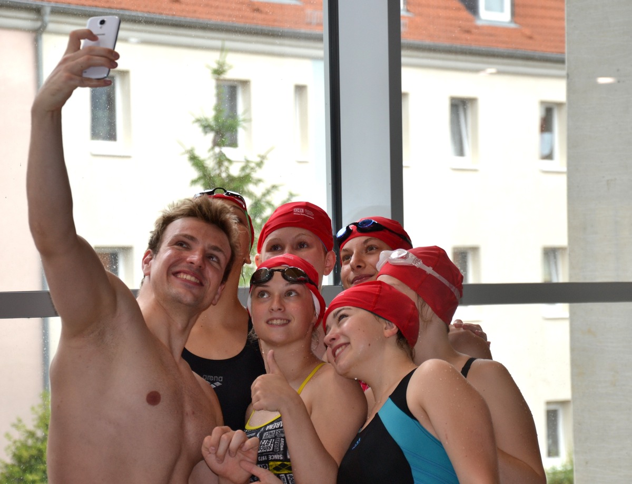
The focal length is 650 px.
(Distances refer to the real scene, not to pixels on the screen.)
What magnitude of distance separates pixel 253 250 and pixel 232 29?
1.63m

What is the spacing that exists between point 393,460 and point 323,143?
3.26m

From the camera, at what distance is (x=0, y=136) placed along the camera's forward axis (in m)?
3.93

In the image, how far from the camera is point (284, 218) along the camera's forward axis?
127 inches

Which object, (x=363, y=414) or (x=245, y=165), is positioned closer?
(x=363, y=414)

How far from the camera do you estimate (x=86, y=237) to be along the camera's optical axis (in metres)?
4.16

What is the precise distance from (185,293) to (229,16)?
9.14ft

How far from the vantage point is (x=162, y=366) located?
234cm

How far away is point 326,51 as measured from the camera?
4.87 meters

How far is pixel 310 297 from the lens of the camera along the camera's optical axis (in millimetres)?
2697

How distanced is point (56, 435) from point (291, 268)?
107cm

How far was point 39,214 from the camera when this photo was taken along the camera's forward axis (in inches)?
70.1

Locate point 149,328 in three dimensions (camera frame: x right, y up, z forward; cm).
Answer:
(-63, -33, 245)

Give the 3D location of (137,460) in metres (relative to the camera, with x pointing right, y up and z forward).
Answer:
(-0.60, -0.74, 2.19)

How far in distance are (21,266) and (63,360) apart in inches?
82.1

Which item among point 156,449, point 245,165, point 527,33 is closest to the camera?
point 156,449

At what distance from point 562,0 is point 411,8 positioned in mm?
1533

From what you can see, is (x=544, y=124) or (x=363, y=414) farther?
(x=544, y=124)

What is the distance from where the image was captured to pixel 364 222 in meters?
3.35

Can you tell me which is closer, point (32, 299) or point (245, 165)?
point (32, 299)

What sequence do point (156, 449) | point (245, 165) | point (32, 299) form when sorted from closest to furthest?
1. point (156, 449)
2. point (32, 299)
3. point (245, 165)

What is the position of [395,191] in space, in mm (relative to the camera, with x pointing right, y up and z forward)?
(585, 371, 4766)

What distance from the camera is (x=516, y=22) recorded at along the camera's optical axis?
5441mm
